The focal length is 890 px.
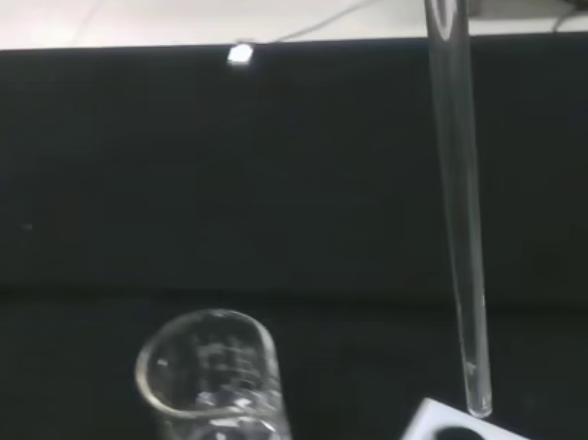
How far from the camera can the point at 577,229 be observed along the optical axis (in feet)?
2.05

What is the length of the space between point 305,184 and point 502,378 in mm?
230

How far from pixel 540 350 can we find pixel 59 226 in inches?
14.46

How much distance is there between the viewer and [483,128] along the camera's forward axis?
724 millimetres

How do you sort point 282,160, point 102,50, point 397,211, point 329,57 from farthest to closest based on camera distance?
point 102,50 → point 329,57 → point 282,160 → point 397,211

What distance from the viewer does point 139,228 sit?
2.226 ft

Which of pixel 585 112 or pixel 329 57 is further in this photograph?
pixel 329 57

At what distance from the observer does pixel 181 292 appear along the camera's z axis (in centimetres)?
62.1

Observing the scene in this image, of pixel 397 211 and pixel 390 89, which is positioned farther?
pixel 390 89

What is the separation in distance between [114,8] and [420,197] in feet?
6.95

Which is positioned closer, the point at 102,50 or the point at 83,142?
the point at 83,142

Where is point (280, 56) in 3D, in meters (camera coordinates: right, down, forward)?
(-0.013, -0.158, 0.849)

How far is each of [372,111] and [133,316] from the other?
0.926 ft

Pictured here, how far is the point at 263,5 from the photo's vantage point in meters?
2.51

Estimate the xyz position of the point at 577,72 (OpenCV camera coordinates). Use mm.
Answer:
(245, -129, 771)

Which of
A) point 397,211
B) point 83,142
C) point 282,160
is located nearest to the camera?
point 397,211

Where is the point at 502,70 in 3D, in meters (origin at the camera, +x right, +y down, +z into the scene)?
(0.185, -0.133, 0.787)

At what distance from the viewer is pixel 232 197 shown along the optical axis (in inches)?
27.29

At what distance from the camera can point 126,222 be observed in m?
0.69

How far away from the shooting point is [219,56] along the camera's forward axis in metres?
0.86

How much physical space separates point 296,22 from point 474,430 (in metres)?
2.10

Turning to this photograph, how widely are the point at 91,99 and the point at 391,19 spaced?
1.66 m

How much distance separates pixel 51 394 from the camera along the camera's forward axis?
566 millimetres
